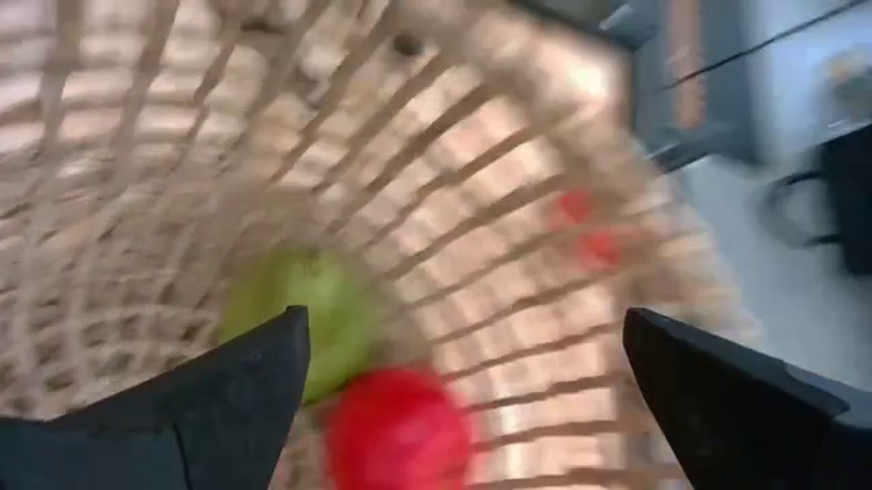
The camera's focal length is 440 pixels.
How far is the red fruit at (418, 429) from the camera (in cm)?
22.9
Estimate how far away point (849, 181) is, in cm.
180.8
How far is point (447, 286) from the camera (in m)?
0.266
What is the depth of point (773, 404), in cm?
6.6
